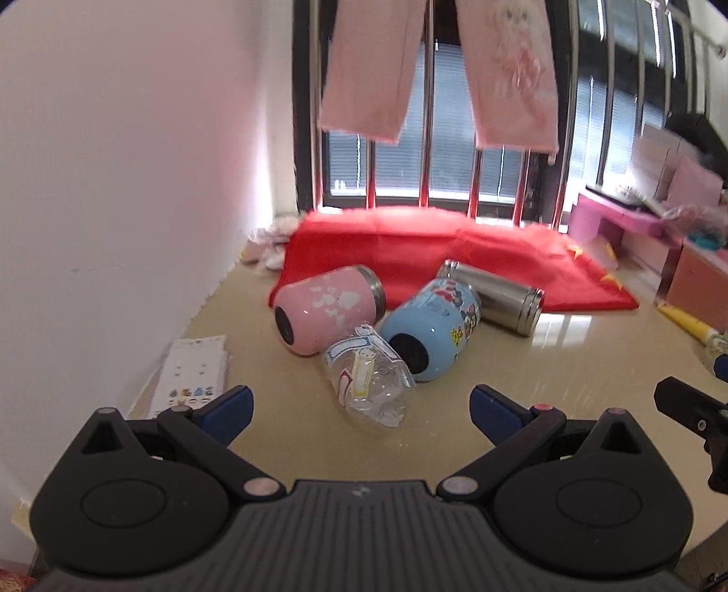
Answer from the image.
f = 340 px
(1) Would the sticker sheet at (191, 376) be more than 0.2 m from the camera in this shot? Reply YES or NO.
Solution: YES
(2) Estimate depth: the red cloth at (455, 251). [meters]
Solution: 0.587
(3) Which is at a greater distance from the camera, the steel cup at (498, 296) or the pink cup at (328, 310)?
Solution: steel cup
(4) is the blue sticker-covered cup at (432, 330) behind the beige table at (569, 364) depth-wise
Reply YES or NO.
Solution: NO
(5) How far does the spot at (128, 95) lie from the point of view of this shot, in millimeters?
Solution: 246
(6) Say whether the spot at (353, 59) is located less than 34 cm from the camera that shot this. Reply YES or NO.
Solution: NO
